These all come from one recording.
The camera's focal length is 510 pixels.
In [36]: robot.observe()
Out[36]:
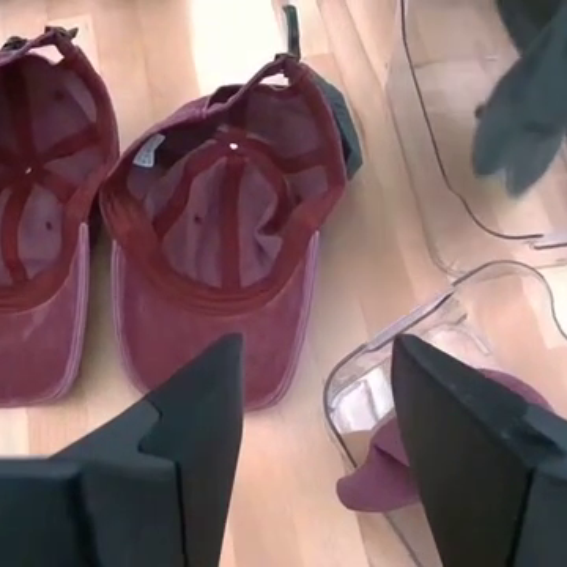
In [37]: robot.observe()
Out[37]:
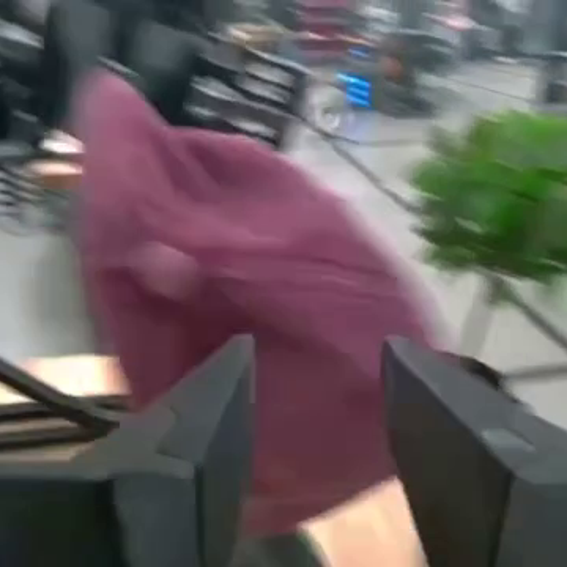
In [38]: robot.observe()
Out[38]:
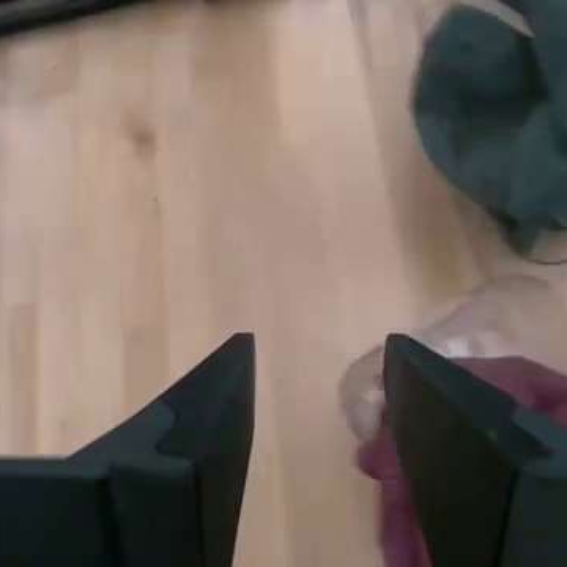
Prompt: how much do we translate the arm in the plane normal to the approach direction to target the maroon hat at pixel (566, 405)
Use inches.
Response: Right 6.6in, down 4.8in.

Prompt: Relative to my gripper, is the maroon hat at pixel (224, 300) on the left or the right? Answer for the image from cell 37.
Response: Left.

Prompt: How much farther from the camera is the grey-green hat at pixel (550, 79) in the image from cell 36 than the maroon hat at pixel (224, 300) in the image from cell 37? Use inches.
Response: 5.8in.

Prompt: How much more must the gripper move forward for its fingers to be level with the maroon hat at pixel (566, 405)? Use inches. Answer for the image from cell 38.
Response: Approximately 6.5in.

